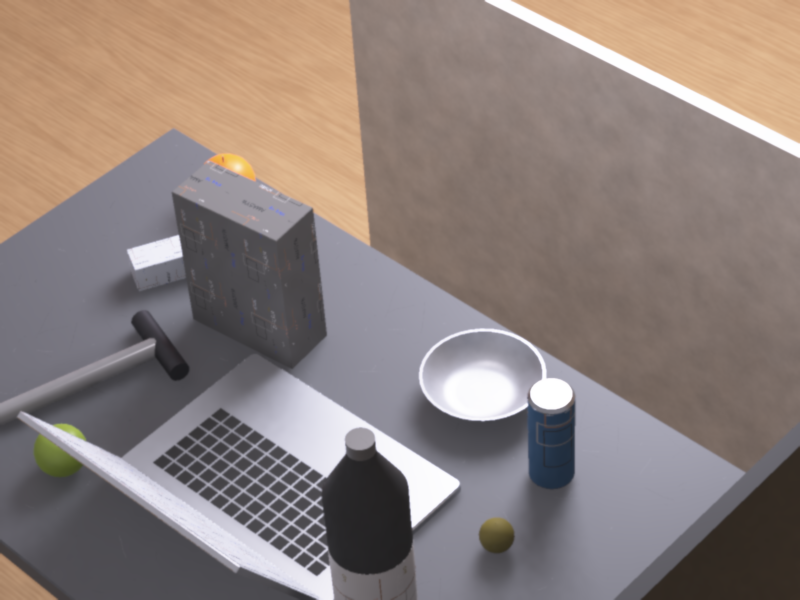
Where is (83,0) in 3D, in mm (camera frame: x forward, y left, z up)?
(4377, 659, 624)

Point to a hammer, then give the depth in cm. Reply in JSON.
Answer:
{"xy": [104, 369], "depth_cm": 253.8}

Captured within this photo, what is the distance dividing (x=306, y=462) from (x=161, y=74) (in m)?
1.903

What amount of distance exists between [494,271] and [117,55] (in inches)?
52.43

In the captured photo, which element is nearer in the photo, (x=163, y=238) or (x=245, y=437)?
(x=245, y=437)

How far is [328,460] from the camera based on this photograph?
2.426 m

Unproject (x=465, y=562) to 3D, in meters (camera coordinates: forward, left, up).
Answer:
(2.323, -0.072, -0.290)

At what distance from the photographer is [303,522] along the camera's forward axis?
7.742ft

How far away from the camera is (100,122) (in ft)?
13.394

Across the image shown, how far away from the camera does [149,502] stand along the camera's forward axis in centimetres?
216.7

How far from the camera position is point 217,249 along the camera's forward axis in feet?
8.171

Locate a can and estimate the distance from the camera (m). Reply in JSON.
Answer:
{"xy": [551, 433], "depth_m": 2.321}

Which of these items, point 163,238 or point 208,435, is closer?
point 208,435

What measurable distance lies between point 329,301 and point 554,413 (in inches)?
17.28

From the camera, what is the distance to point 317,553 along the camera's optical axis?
91.60 inches

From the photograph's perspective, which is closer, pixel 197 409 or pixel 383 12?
pixel 197 409

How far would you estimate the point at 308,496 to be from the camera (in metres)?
2.387

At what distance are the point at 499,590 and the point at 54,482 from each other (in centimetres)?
54.1

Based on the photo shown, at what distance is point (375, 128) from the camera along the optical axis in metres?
3.218
